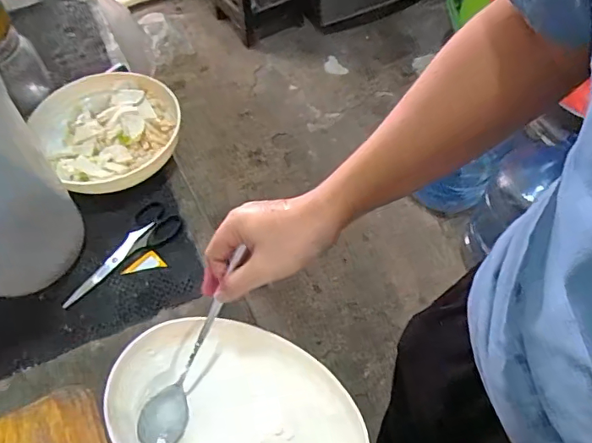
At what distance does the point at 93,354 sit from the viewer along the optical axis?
0.495 m

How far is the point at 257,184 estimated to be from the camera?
5.552ft

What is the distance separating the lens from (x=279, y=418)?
446 millimetres

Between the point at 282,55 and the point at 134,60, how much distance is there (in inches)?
36.58

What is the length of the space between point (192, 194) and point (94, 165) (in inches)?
4.85

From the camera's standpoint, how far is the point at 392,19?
6.967 feet

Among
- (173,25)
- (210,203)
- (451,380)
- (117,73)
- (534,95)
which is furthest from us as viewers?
(173,25)

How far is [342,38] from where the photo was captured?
2059 mm

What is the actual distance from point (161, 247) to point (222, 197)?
108.0 centimetres

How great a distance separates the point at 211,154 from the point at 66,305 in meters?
1.203

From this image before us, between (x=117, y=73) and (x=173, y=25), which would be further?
(x=173, y=25)

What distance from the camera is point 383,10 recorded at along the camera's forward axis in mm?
2132

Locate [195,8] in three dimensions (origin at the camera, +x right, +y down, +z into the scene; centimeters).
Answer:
(-43.0, -91.3, 211.0)

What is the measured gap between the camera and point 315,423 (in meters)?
0.439

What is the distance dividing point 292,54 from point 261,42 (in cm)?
13.3

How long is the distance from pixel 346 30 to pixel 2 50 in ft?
5.544

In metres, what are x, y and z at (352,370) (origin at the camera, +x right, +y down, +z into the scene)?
(0.148, 0.393, 1.294)

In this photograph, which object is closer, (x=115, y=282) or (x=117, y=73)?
(x=115, y=282)

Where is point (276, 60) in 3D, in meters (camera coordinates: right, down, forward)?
(-0.077, -0.650, 1.983)

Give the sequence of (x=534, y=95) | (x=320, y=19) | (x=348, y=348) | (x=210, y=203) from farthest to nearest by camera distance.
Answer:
(x=320, y=19)
(x=210, y=203)
(x=348, y=348)
(x=534, y=95)

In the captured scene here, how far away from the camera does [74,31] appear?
2.540 feet

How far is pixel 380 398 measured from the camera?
4.084 ft

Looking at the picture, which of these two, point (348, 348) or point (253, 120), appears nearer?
point (348, 348)
